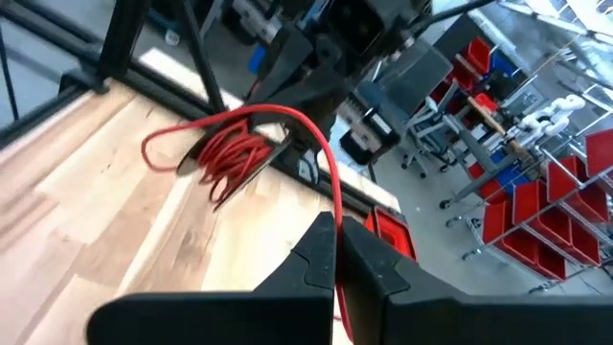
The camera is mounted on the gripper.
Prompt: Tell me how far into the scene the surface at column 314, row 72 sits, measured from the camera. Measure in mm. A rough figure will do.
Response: ~226 millimetres

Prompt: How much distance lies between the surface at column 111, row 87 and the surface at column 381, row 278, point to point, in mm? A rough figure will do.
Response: ~613 millimetres

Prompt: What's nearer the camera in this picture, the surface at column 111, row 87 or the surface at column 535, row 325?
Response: The surface at column 535, row 325

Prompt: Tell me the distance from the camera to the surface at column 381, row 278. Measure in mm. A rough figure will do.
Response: ~62 millimetres

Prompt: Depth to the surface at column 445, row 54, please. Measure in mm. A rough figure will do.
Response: ~4275 millimetres

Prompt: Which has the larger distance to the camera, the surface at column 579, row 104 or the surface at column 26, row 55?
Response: The surface at column 579, row 104

